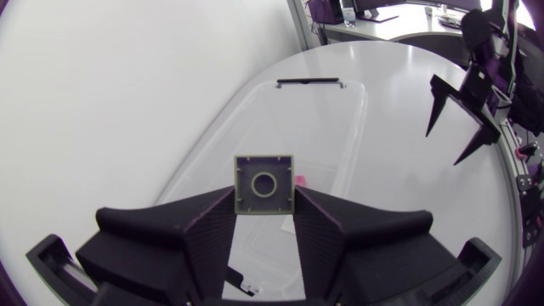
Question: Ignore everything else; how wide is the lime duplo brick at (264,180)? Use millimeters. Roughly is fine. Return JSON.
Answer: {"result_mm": 32}

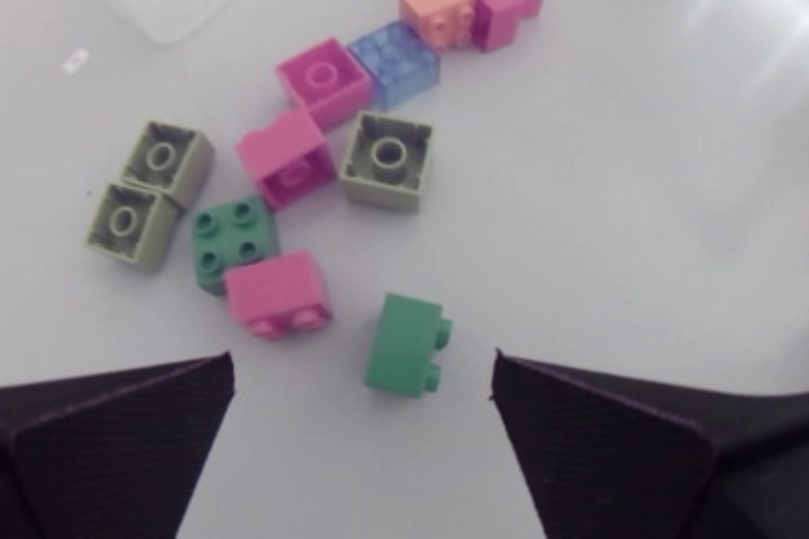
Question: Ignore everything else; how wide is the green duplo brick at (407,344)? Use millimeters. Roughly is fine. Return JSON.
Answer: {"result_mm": 19}

